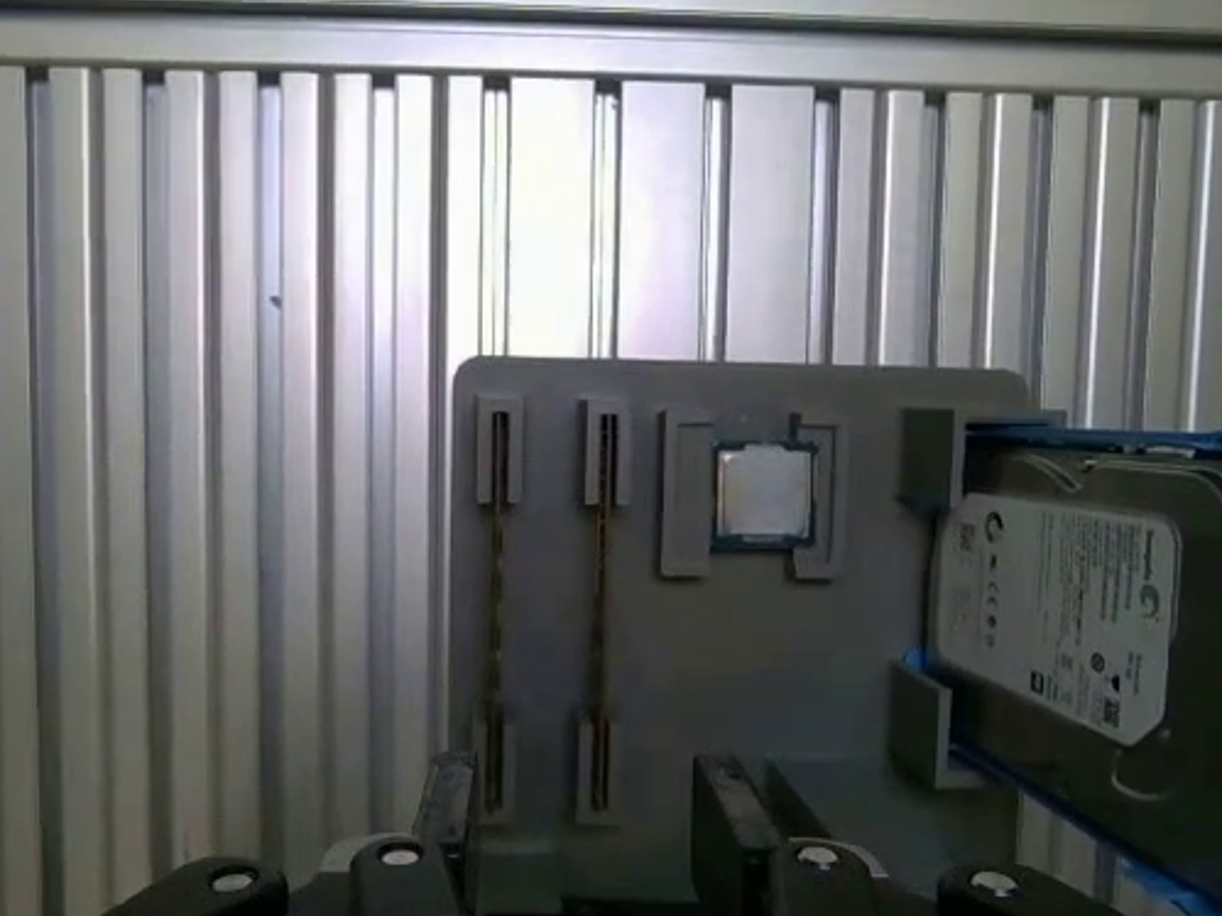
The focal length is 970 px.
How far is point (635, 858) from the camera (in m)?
0.351
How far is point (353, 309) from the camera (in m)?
0.341
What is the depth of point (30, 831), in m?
0.349
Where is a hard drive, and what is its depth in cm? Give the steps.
Pixel: (1113, 593)
Opposite edges: (1114, 444), (1114, 843)
Size in pixels = 843 - 444 = 399 px
True size: about 10.4 cm
Distance = focal length * true size / size in pixels = 970 * 10.4 / 399 = 25.3 cm
